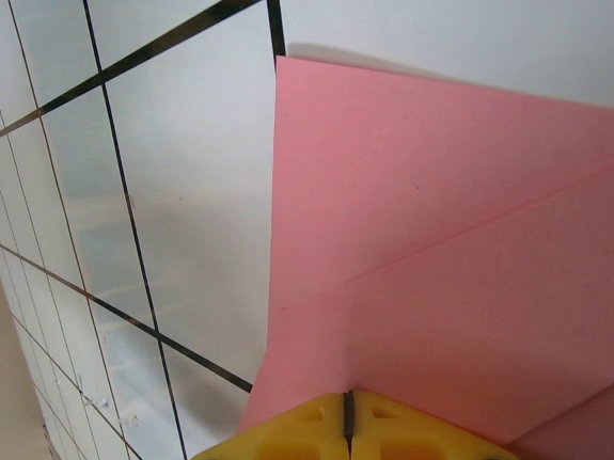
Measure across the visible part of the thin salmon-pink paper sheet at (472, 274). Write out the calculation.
Actual size ≈ 5.6 cm
Opposite edges: (457, 424), (491, 88)
Size in pixels = √((491 - 457)² + (424 - 88)²) = 338 px
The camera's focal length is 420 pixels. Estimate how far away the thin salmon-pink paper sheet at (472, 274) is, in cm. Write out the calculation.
Depth = focal length · actual size / size in pixels = 420 · 5.6 / 338 = 7.0 cm
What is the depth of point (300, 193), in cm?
8.9
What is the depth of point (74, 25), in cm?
15.3
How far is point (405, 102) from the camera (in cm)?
6.7
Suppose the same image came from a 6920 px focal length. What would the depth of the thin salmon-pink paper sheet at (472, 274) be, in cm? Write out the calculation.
Depth = focal length · actual size / size in pixels = 6920 · 5.6 / 338 = 114.7 cm
